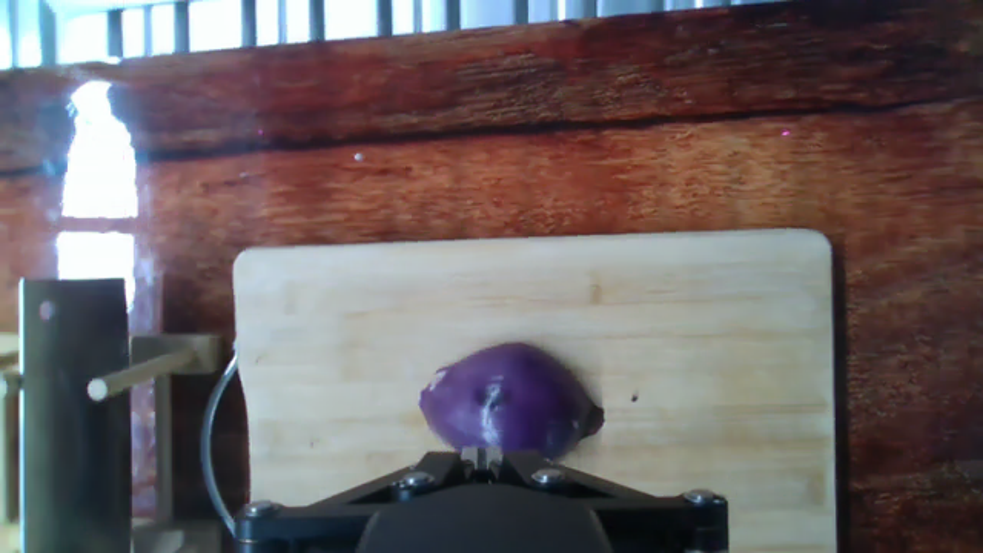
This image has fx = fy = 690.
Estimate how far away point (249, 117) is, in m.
0.406
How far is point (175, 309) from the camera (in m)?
0.409
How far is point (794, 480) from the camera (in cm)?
39.1
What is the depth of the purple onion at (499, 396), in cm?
38.6
